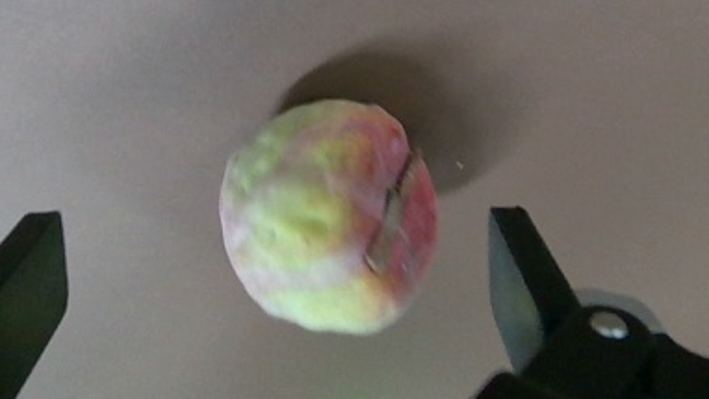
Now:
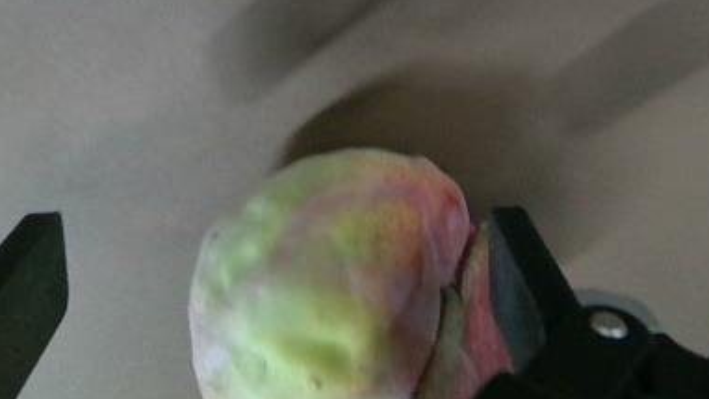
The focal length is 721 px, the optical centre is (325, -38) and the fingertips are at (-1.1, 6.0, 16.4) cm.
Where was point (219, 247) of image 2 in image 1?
[240, 165]
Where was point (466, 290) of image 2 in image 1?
[404, 190]
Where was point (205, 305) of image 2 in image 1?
[232, 202]
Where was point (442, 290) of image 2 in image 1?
[387, 189]
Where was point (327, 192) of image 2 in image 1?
[311, 127]
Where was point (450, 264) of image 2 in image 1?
[393, 174]
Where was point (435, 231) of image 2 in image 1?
[383, 152]
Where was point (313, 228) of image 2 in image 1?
[303, 150]
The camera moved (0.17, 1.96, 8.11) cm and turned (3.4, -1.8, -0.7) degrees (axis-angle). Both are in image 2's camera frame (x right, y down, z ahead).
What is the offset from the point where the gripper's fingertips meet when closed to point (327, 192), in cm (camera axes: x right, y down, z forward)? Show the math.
In image 1: (311, 127)
Lens distortion: small
With the camera's turn undone = (311, 127) rotated by (-3.4, 1.8, 0.7) degrees = (331, 173)
Disparity in y = 173 − 192 = -19 px
Pixels from centre = 173 − (-38) = 211 px
Depth = (focal length × move down − pixels from centre × move ahead) ÷ disparity = (721 × 1.96 − 211 × 8.11) ÷ (-19) = (1413.16 − 1711.21) ÷ (-19) = -298.05 ÷ (-19) = 15.7 cm
Right of the camera = (x − centre x) × depth ÷ focal length = (327 − 325) × 15.7 ÷ 721 = 0.0 cm
Down from the camera = (y − centre y) × depth ÷ focal length = (192 − (-38)) × 15.7 ÷ 721 = 5.0 cm
From the fingertips = (right, down, depth) − fingertips = (0.0, 5.0, 15.7) − (-1.1, 6.0, 16.4) = (1.1, -1.0, -0.7) cm
Between the fingers? yes
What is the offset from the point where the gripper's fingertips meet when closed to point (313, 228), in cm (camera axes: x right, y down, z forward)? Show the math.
In image 1: (303, 150)
Lens distortion: small
With the camera's turn undone = (303, 150) rotated by (-3.4, 1.8, 0.7) degrees = (323, 196)
Disparity in y = 196 − 228 = -32 px
Pixels from centre = 196 − (-38) = 234 px
Depth = (focal length × move down − pixels from centre × move ahead) ÷ disparity = (721 × 1.96 − 234 × 8.11) ÷ (-32) = (1413.16 − 1897.74) ÷ (-32) = -484.58 ÷ (-32) = 15.1 cm
Right of the camera = (x − centre x) × depth ÷ focal length = (313 − 325) × 15.1 ÷ 721 = -0.3 cm
Down from the camera = (y − centre y) × depth ÷ focal length = (228 − (-38)) × 15.1 ÷ 721 = 5.6 cm
From the fingertips = (right, down, depth) − fingertips = (-0.3, 5.6, 15.1) − (-1.1, 6.0, 16.4) = (0.8, -0.4, -1.3) cm
Between the fingers? yes
